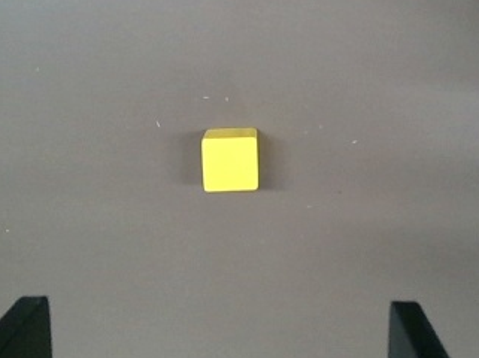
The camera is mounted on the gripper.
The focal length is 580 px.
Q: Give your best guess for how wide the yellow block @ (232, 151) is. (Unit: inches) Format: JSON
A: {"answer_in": 1.9}
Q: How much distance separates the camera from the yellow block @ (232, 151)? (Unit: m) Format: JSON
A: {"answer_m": 0.515}
